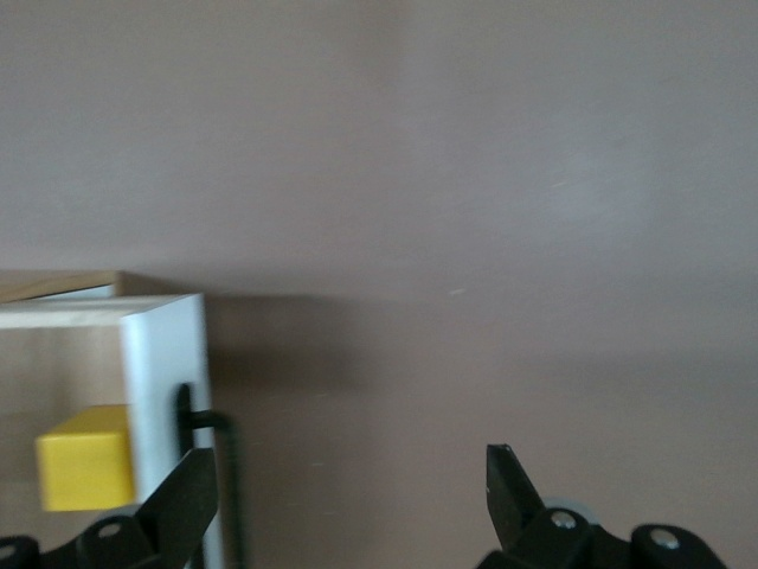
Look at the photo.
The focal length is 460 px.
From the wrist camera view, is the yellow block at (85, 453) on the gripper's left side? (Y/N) Y
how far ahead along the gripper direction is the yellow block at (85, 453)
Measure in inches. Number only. 4.5
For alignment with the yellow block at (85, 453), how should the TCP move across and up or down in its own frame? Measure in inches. left 6.8 and down 2.3
